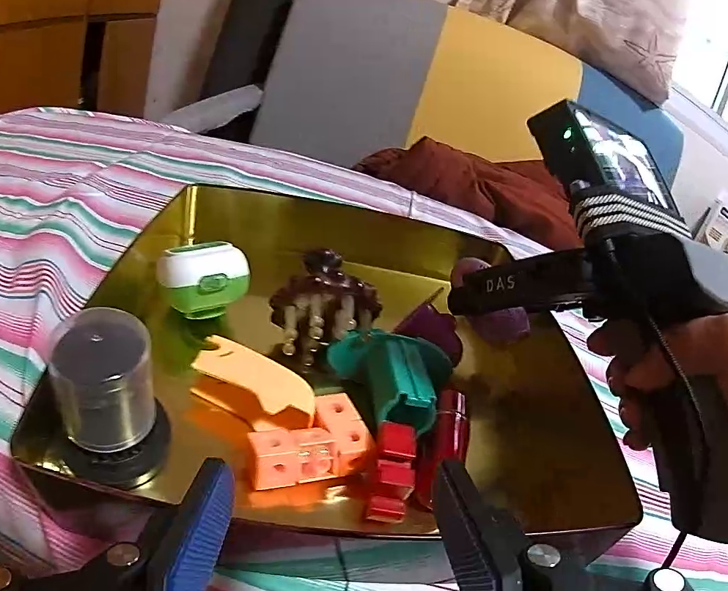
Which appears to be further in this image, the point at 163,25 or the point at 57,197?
the point at 163,25

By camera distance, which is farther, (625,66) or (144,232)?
(625,66)

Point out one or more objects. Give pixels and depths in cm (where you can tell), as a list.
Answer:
- gold tray (555, 414): 25.7 cm
- clear-capped jar (104, 392)
- orange block (290, 450): 18.4 cm

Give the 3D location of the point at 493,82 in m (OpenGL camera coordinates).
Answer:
(0.317, 0.521, -0.978)

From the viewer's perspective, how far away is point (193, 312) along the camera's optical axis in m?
0.245

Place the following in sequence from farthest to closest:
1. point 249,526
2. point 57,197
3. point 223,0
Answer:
point 223,0, point 57,197, point 249,526

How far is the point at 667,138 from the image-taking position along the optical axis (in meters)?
0.992

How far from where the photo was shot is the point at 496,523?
82mm

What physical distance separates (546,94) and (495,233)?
66.9cm

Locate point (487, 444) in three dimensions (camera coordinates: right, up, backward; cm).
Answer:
(7.5, -8.7, -25.2)

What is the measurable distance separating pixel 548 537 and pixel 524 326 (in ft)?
0.503

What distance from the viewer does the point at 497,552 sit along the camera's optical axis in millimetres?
72

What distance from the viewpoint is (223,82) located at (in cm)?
108.5

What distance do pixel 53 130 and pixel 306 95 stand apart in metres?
0.639

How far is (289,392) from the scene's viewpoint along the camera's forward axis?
206 mm

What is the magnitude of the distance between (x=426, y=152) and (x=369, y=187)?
3.78 inches

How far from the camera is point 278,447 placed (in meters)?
0.184

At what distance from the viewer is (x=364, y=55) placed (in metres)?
0.982
